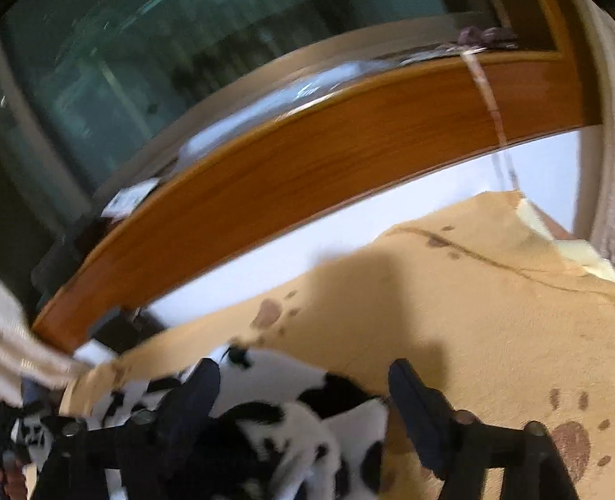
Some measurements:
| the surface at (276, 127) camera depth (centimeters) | 23.2 |
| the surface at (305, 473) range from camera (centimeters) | 10.4 |
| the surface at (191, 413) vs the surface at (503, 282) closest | surface at (191, 413) |
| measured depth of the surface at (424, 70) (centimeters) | 20.1 |
